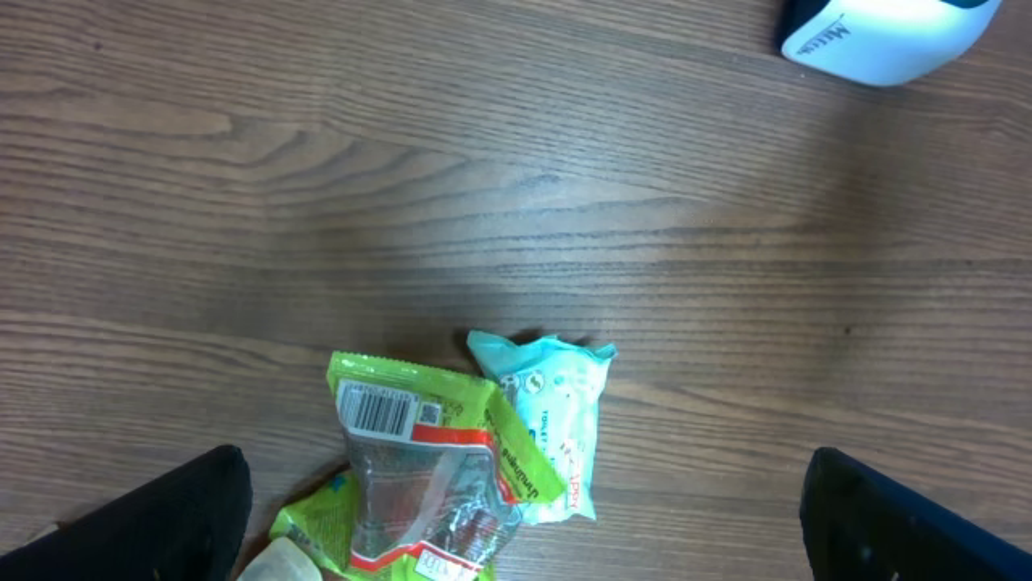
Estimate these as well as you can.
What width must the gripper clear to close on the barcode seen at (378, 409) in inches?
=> 0.9 in
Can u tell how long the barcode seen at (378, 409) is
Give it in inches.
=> 1.4 in
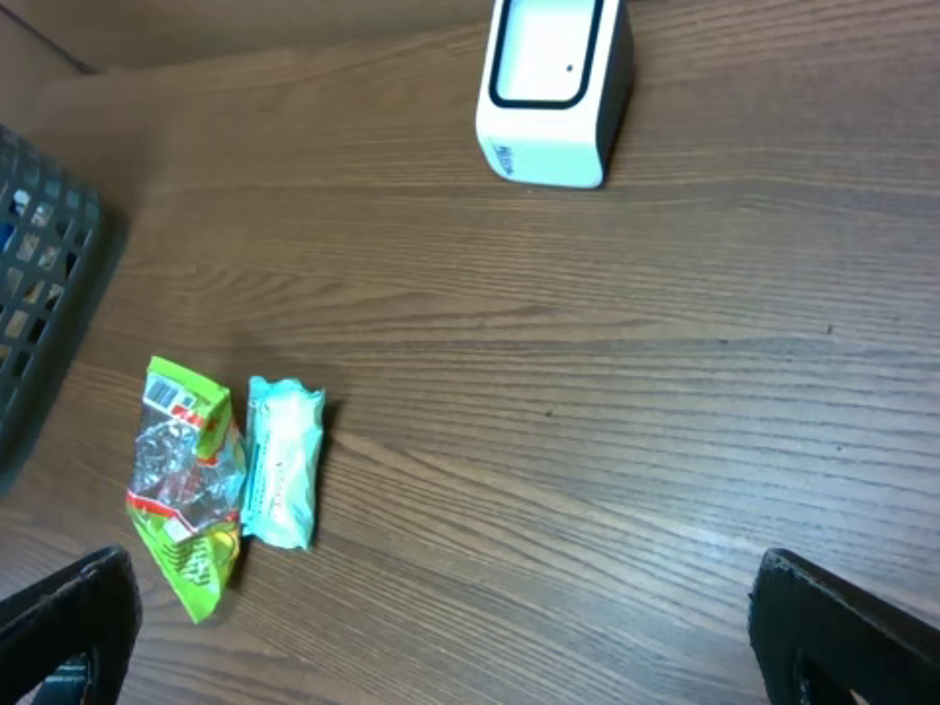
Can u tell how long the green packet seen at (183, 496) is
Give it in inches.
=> 6.9 in
